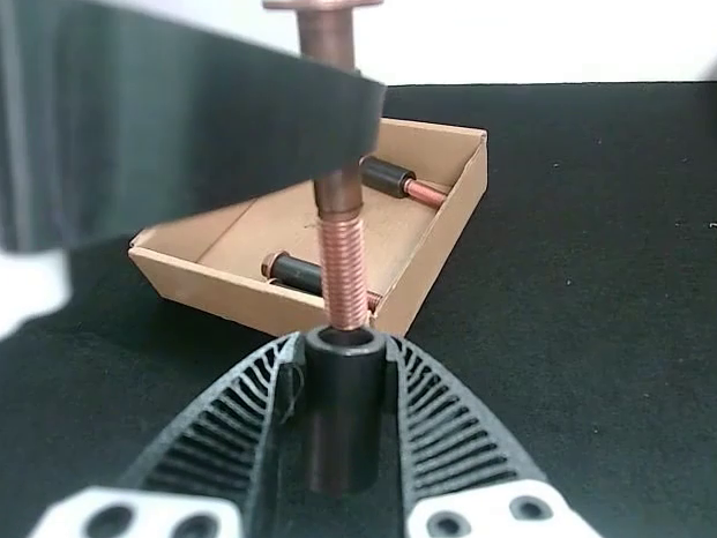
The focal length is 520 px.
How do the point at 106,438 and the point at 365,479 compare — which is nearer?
the point at 365,479

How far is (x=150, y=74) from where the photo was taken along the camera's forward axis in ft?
0.195

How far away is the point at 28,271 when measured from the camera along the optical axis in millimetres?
361

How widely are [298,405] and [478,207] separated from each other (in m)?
0.236

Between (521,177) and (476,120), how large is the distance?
0.085m

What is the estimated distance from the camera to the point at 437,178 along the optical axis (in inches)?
13.52

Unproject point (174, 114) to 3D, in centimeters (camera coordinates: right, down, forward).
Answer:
(-2.2, -1.8, 6.2)

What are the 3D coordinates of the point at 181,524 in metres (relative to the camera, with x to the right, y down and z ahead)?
(-0.024, 0.034, 0.071)

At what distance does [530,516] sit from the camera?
0.251 feet

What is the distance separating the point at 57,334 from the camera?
1.022 feet

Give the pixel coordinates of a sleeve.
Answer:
(343, 424)

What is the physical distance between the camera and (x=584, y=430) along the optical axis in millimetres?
213

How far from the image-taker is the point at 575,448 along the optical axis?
0.685 feet

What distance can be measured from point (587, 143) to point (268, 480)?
1.122 feet

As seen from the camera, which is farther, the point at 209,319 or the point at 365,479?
the point at 209,319

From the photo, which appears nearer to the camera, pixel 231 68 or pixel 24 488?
pixel 231 68

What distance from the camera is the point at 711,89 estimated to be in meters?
0.378
